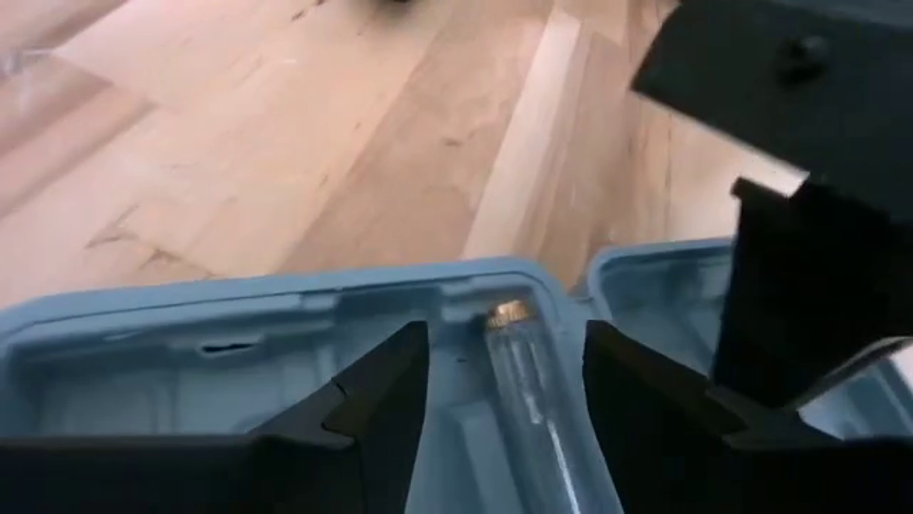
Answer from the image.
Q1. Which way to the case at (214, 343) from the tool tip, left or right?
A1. Left

